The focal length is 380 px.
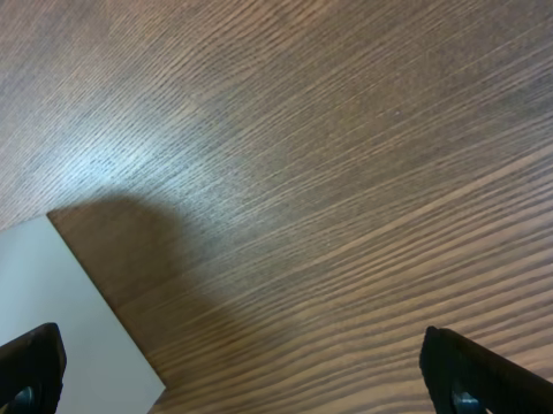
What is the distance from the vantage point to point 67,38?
249 mm

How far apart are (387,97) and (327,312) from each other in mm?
143

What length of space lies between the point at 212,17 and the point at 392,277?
0.192 metres

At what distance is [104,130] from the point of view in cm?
26.3

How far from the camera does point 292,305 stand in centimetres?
26.3

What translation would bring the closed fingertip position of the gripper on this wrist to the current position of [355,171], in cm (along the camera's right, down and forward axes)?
(5.2, -5.5, 12.9)

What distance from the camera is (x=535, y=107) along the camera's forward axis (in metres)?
0.190

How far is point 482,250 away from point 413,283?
43 millimetres

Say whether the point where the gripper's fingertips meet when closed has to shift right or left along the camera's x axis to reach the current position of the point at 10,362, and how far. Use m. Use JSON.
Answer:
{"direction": "left", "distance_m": 0.046}

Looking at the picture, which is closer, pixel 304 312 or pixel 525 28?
pixel 525 28

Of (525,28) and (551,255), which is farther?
(551,255)

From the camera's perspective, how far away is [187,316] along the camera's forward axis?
29.3cm

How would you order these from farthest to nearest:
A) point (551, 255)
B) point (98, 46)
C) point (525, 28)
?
point (98, 46)
point (551, 255)
point (525, 28)

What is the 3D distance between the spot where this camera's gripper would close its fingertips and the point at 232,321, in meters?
0.197

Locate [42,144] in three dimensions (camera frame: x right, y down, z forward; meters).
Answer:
(-0.186, -0.050, 0.283)

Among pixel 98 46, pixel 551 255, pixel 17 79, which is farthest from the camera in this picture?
pixel 17 79

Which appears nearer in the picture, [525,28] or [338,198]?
[525,28]

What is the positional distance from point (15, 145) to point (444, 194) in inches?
12.58

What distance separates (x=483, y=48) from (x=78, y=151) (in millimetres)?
268

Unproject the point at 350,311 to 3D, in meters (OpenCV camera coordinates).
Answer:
(0.049, 0.069, 0.252)

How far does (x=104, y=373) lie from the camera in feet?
0.920

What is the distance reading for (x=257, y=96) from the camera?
0.226m

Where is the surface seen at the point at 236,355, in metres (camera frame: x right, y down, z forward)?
(-0.031, 0.117, 0.291)

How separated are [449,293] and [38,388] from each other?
21.8cm

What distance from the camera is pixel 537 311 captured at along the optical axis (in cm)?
22.0

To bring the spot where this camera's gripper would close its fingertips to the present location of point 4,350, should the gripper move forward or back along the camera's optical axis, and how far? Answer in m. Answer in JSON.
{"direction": "back", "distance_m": 0.024}

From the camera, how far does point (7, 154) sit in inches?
11.66
